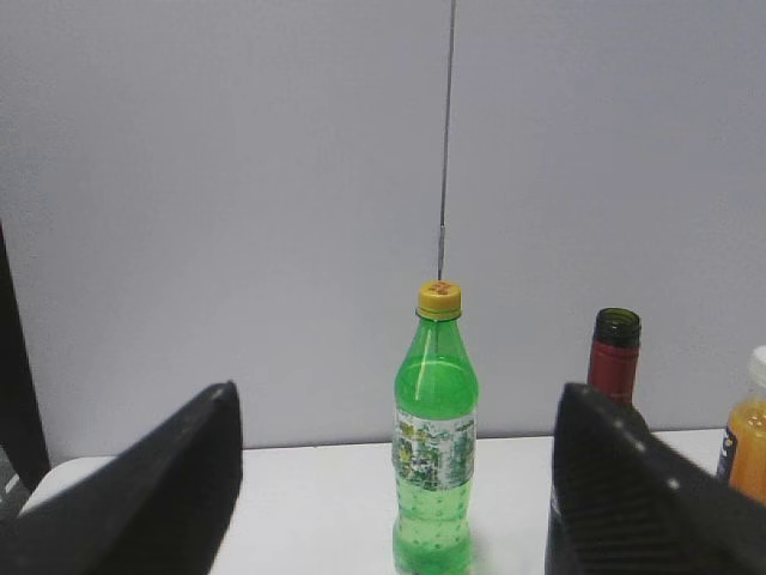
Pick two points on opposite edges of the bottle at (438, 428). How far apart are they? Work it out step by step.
Actual size ≈ 6.0 cm
Edge pixels: (394, 426), (476, 430)
Size in pixels = √((476 - 394)² + (430 - 426)²) = 82 px
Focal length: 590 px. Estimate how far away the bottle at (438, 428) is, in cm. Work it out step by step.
Distance from the camera = focal length × actual size / size in pixels = 590 × 6.0 / 82 = 43.2 cm
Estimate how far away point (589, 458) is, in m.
0.101
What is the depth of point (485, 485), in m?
0.564
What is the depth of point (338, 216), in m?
0.548
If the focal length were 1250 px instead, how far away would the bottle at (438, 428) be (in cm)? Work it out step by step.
Distance from the camera = focal length × actual size / size in pixels = 1250 × 6.0 / 82 = 91.5 cm
